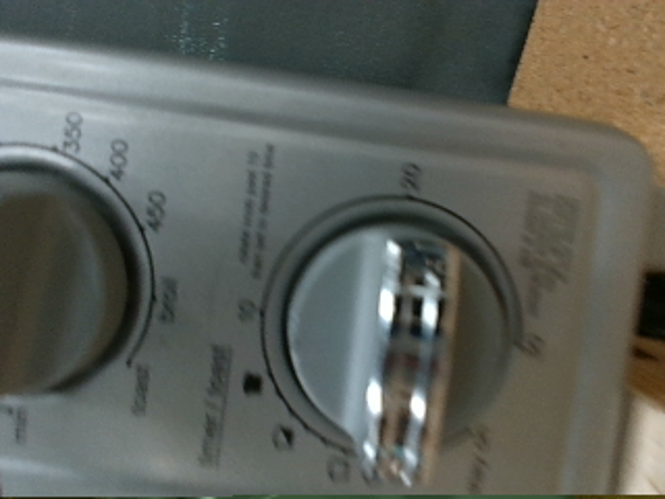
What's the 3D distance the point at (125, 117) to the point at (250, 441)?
approximately 5.7 centimeters
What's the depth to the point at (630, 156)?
approximately 10.8 centimeters
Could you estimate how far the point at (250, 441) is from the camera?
approximately 10.6 centimeters
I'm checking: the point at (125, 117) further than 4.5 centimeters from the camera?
yes
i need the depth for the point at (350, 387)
approximately 9.9 centimeters
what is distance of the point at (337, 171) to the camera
approximately 10.3 centimeters
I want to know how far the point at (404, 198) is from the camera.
approximately 10.4 centimeters
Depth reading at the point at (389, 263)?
approximately 8.9 centimeters
